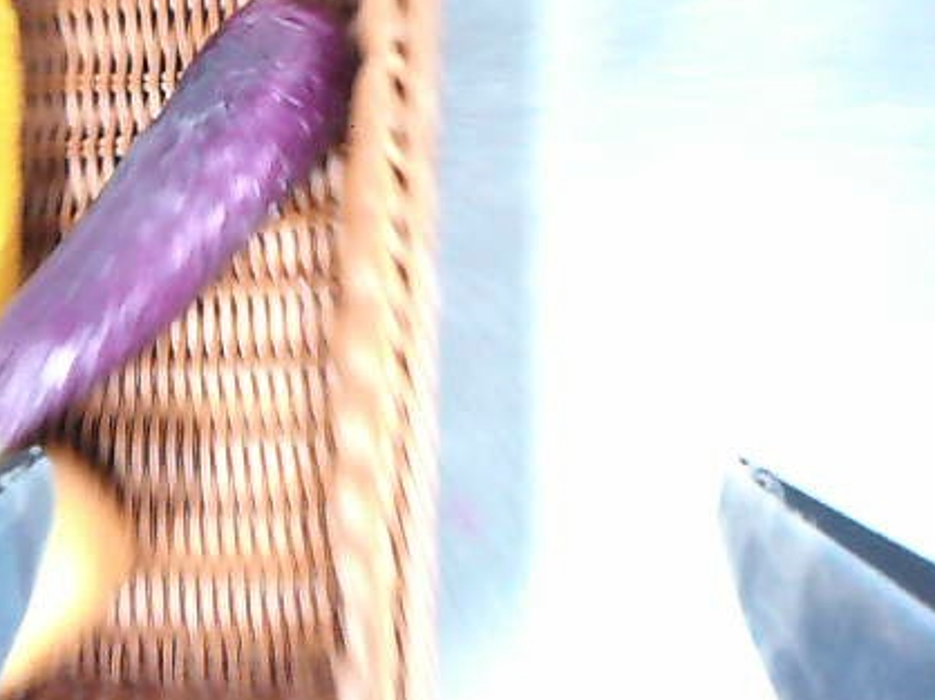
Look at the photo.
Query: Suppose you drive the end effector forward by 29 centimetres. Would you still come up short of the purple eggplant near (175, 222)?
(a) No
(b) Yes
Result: (a)
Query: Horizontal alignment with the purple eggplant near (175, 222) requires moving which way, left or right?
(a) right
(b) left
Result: (b)
